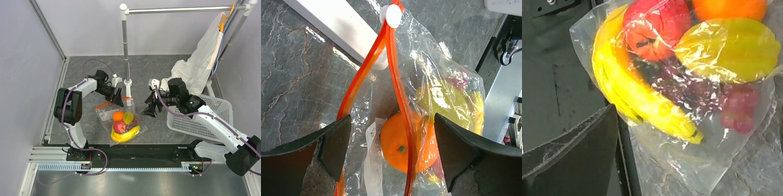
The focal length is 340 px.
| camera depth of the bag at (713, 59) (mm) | 292 |
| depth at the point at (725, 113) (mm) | 308 |
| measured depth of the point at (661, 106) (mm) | 305 |
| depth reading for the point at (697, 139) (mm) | 323 |
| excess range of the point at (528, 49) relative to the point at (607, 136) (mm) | 332 |
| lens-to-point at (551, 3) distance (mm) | 461 |
